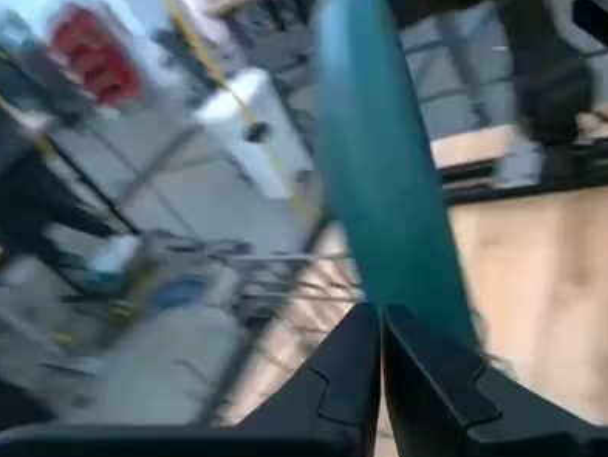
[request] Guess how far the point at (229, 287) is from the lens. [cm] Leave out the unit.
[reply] 255
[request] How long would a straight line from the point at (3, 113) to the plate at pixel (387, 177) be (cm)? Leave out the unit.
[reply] 290
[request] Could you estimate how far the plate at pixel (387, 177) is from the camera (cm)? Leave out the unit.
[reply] 11
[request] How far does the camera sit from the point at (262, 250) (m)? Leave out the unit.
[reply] 2.69
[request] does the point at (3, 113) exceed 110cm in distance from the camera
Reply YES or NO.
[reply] YES.
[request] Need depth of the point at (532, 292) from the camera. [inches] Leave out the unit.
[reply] 20
